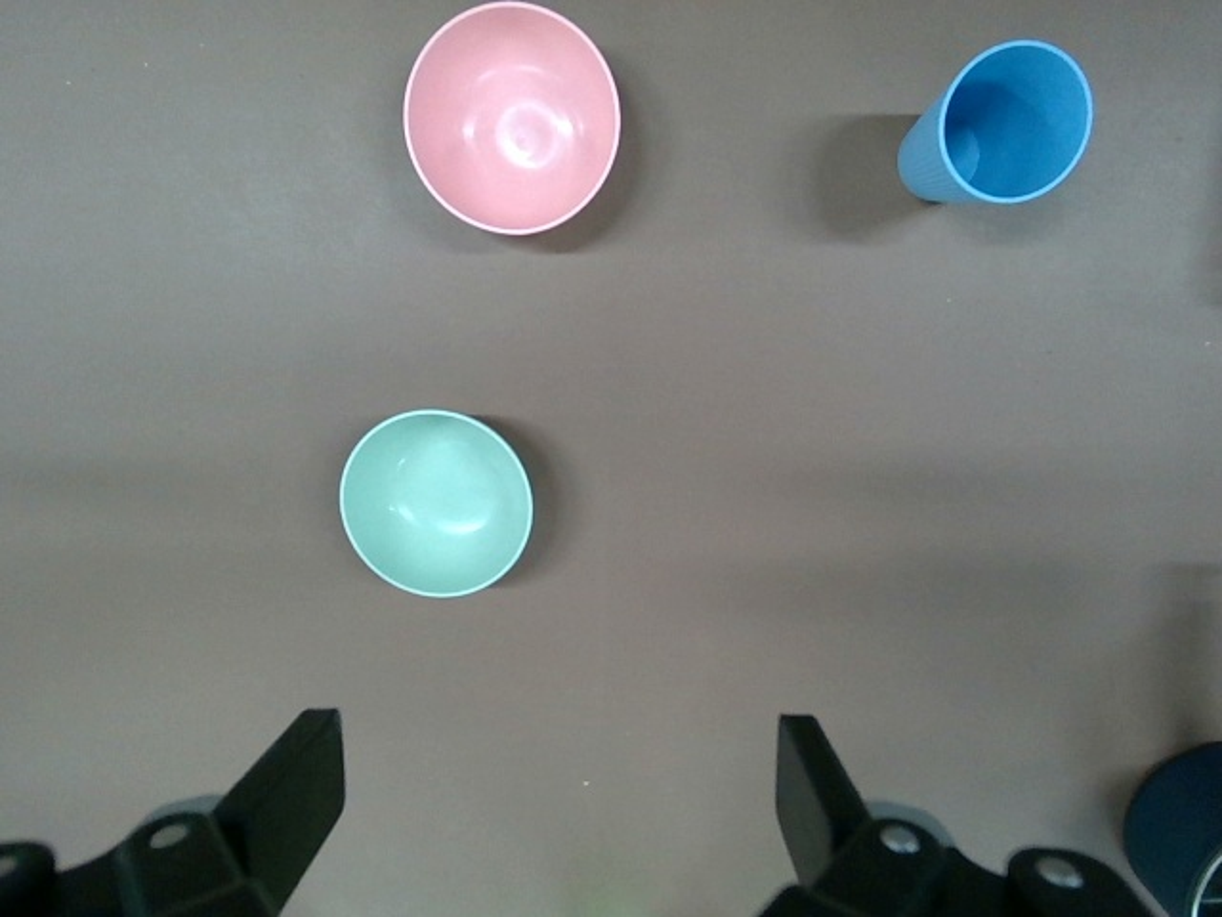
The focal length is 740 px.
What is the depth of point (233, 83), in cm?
50.7
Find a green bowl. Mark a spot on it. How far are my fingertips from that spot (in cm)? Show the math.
Where the fingertips would meet: at (567, 730), depth ≈ 16.4 cm
Green bowl: at (434, 491), depth ≈ 56.2 cm
Forward = object depth − fingertip depth = 56.2 − 16.4 = 39.8 cm
Right of the fingertips ≈ -12.7 cm
Down from the fingertips ≈ -3.7 cm
Total distance = √(forward² + right² + down²) = √(39.8² + (-12.7)² + (-3.7)²) = 41.9 cm
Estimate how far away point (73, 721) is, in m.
0.619
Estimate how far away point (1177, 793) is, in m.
0.559
